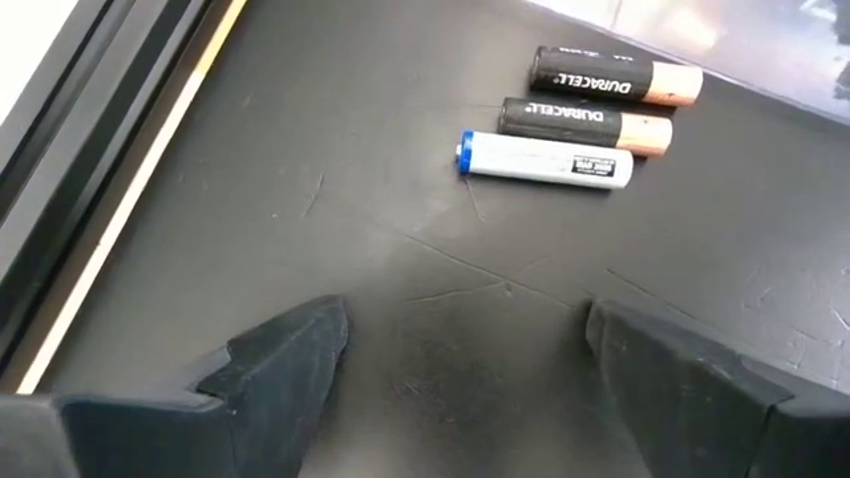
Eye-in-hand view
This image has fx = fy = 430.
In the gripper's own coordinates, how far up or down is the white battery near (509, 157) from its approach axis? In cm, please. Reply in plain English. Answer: The up/down offset of the white battery near (509, 157) from the tool axis, in the gripper frame, is 4.0 cm up.
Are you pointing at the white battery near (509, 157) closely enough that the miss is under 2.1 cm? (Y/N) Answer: N
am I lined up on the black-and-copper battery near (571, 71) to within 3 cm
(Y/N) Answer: N
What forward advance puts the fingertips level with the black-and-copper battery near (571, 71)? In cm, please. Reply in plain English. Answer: In the pointing direction, the distance still to close between the jaws and the black-and-copper battery near (571, 71) is 2.0 cm.
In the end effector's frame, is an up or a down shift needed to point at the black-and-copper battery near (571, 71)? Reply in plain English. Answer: For pointing at the black-and-copper battery near (571, 71), the required vertical shift in the gripper frame is up.
